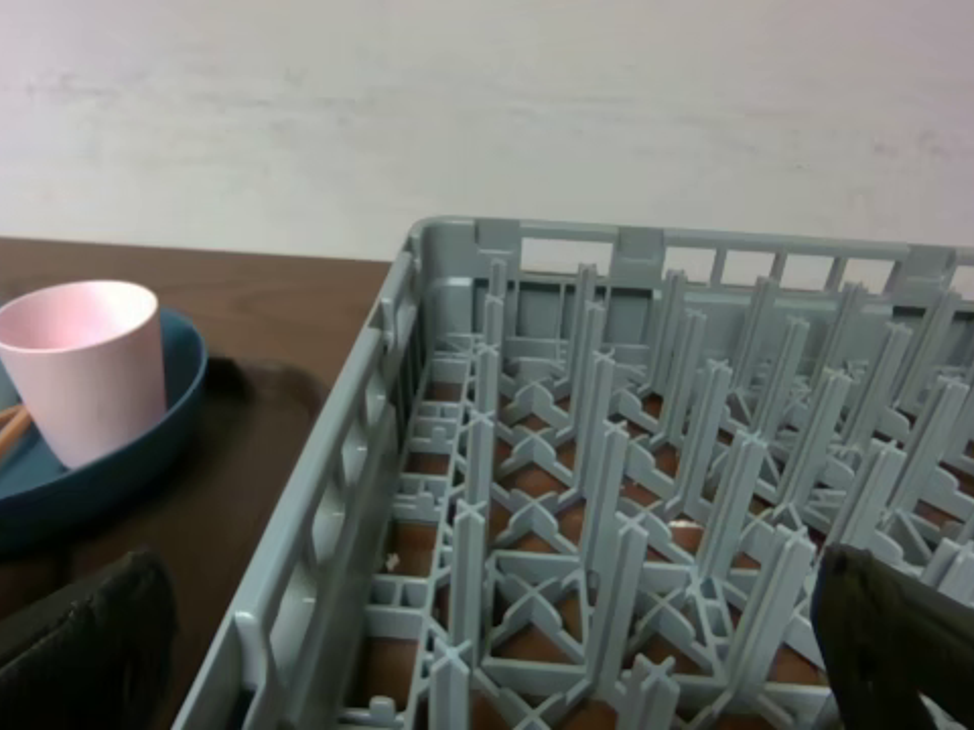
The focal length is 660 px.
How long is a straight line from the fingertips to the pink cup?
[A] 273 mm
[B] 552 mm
[A] 273 mm
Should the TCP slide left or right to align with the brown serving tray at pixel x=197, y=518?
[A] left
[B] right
[A] left
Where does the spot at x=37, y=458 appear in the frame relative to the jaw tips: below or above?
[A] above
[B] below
[A] above
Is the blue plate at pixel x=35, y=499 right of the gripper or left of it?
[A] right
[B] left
[B] left
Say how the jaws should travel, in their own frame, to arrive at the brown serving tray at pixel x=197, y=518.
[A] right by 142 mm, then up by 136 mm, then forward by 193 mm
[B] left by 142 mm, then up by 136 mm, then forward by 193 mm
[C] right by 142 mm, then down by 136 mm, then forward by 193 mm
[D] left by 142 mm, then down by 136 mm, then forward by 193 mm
[D] left by 142 mm, then down by 136 mm, then forward by 193 mm
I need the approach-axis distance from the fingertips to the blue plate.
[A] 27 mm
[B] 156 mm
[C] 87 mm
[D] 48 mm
[B] 156 mm
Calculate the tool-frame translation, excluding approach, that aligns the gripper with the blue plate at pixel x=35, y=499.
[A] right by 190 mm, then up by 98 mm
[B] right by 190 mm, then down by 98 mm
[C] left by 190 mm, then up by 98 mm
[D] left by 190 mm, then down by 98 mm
[D] left by 190 mm, then down by 98 mm
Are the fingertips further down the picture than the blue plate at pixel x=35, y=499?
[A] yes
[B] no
[A] yes
